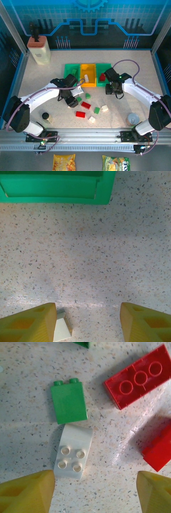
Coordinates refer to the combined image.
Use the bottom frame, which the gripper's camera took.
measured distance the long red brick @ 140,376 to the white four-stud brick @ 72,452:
10 centimeters
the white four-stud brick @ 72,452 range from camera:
15 centimeters
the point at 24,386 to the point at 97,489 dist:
15 centimeters
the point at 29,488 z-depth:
7 centimeters
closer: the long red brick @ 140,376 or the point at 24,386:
the long red brick @ 140,376
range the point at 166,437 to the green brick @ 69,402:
10 centimeters
